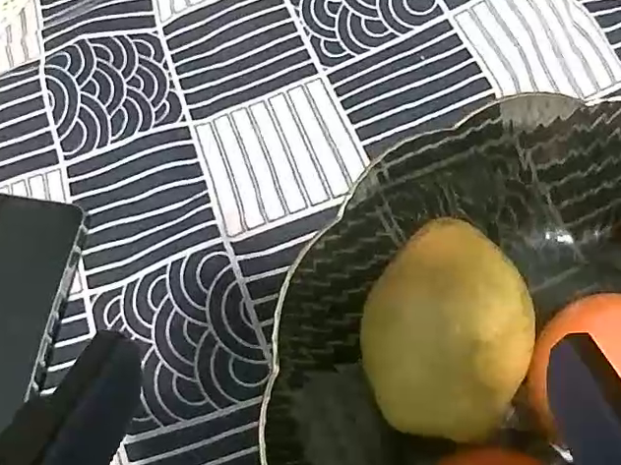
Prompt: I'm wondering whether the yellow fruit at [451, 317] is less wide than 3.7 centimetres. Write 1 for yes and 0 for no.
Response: 0

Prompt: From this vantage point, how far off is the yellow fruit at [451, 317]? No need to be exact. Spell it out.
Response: nineteen centimetres

